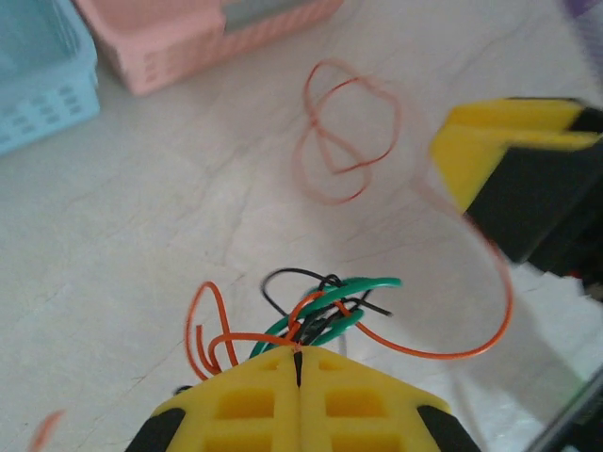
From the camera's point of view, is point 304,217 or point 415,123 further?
point 415,123

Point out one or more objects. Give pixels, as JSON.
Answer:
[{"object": "cables", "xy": [330, 306]}]

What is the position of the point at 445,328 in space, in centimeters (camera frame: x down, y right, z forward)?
(9.1, 13.4, 33.2)

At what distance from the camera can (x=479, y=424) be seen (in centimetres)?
33.2

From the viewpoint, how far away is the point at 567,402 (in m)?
0.367

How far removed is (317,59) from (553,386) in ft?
1.274

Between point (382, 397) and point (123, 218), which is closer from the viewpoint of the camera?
point (382, 397)

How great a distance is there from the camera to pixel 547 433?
35.5cm

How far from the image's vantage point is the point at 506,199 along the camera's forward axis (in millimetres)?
155

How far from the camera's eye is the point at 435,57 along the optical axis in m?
0.363

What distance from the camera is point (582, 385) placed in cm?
37.6

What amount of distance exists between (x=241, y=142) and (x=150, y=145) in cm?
6.8

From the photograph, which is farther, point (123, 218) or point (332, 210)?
point (332, 210)

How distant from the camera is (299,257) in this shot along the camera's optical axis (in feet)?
0.968

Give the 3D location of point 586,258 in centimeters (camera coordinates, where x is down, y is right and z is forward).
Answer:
(1.4, 12.6, 15.8)

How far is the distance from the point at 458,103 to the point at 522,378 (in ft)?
0.903

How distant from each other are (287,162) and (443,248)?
16.5 cm

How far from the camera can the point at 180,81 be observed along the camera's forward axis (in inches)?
11.03
